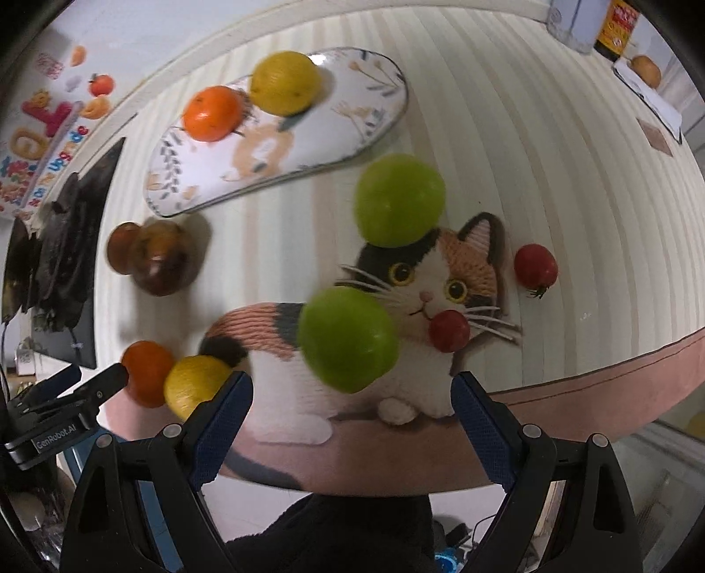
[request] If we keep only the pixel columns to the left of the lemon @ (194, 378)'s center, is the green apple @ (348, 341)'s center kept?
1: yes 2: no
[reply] 2
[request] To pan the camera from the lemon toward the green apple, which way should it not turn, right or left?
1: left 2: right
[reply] 1
